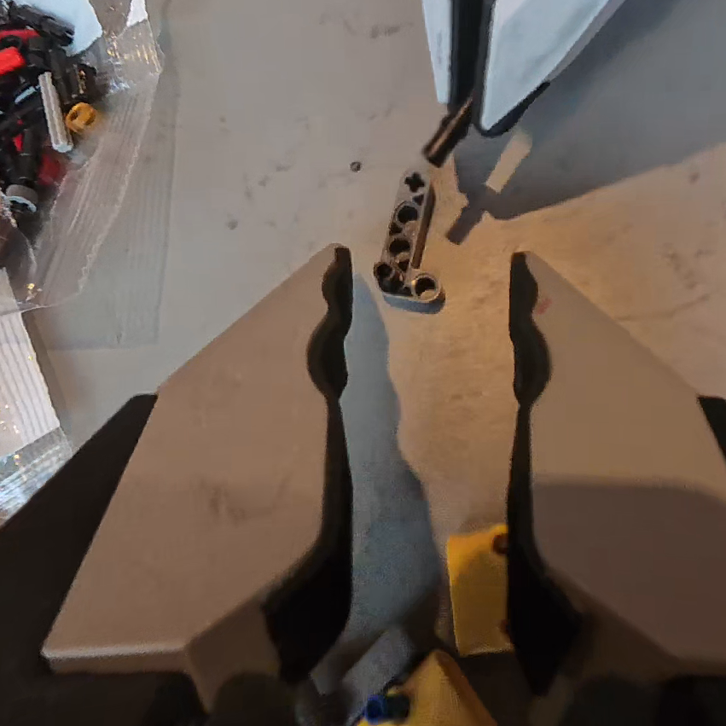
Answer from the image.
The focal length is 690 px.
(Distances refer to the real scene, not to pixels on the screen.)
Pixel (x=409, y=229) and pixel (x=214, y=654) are 0.11 metres apart.
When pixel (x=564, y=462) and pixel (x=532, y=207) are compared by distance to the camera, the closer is pixel (x=564, y=462).
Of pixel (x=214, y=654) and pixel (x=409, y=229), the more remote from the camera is pixel (x=409, y=229).
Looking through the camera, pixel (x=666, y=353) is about 0.15 metres away.
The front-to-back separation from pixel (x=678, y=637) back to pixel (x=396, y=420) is 0.10 metres.
